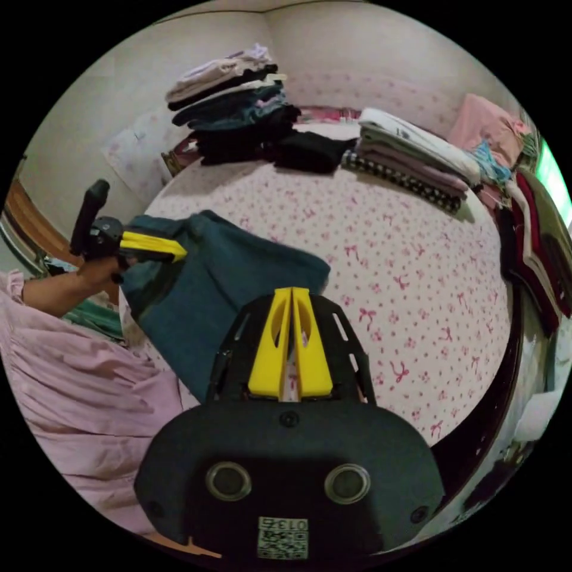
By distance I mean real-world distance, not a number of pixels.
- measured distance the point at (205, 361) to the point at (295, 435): 300 millimeters
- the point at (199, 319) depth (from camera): 317 millimeters
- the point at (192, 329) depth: 308 millimeters
